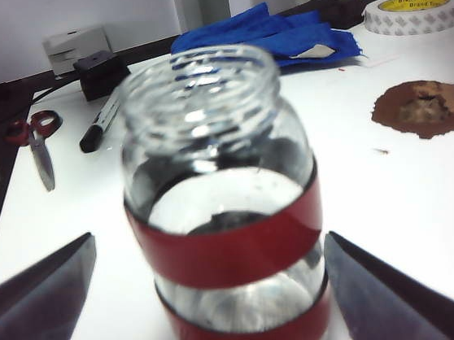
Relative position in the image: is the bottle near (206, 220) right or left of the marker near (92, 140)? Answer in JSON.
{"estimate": "right"}
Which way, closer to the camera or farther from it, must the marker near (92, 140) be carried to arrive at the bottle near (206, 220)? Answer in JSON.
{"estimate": "closer"}
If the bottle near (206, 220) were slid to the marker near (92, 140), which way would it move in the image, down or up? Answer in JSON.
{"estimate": "up"}
